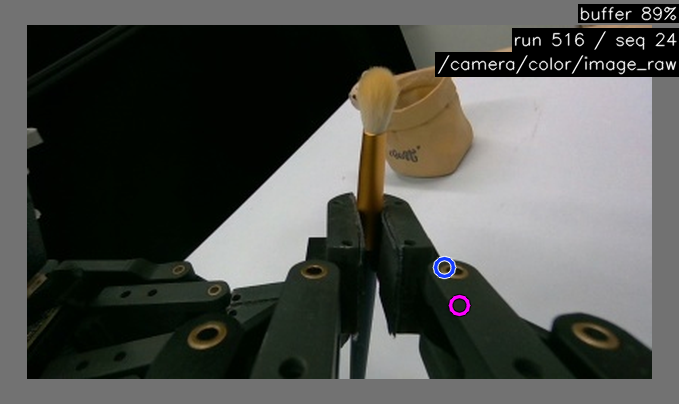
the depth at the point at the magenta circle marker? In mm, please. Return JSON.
{"result_mm": 60}
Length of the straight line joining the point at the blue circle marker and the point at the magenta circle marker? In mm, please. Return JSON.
{"result_mm": 14}
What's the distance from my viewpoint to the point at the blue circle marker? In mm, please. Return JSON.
{"result_mm": 73}
